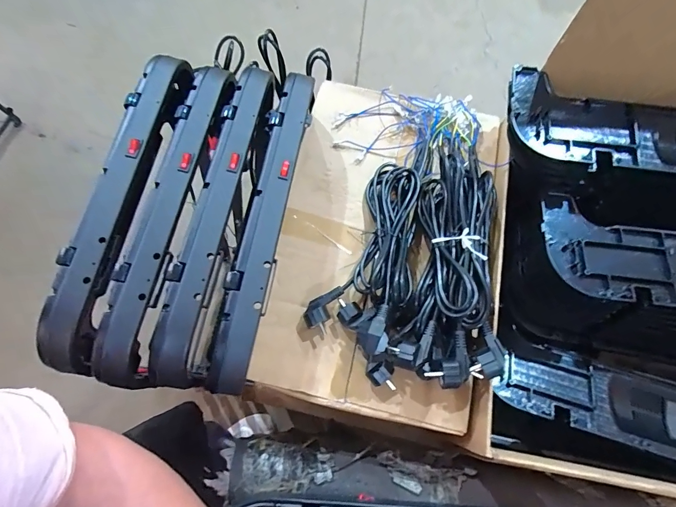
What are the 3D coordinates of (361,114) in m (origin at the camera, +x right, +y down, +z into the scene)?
(0.043, -0.252, 0.662)

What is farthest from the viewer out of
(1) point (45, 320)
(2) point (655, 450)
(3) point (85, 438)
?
(2) point (655, 450)

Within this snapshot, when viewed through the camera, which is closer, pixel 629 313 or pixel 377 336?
pixel 377 336

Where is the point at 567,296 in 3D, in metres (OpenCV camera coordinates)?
(0.360, 0.067, 0.571)

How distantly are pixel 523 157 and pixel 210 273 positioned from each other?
0.50m

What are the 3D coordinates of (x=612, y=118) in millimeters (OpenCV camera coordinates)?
(416, -204, 551)

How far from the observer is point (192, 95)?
0.51 meters

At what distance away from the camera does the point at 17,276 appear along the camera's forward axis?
5.095ft

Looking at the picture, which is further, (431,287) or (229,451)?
(229,451)

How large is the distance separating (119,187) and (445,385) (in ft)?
1.56

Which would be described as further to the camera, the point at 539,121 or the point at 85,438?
the point at 539,121

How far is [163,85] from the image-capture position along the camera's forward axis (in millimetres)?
526

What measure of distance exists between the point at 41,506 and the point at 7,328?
161.0 centimetres

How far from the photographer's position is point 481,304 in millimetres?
482

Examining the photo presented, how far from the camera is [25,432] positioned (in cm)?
28.1

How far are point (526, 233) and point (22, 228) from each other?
2.01 m

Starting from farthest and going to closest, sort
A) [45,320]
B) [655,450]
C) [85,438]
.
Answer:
1. [655,450]
2. [45,320]
3. [85,438]

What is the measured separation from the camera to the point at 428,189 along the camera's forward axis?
59.5 cm

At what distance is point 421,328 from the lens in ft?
1.62

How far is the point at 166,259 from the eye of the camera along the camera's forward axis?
0.44 meters

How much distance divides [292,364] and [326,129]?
39.9 centimetres

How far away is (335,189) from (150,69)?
32.6 centimetres

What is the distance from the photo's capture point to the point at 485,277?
509mm
